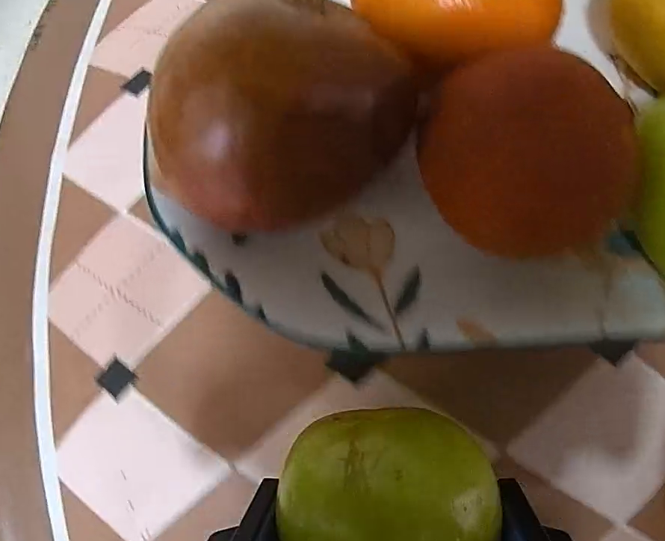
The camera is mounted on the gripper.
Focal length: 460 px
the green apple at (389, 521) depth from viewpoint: 73 millimetres
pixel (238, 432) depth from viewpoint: 133 millimetres
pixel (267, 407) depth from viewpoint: 134 millimetres
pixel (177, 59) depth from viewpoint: 90 millimetres
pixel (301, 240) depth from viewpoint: 130 millimetres
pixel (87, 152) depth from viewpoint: 169 millimetres
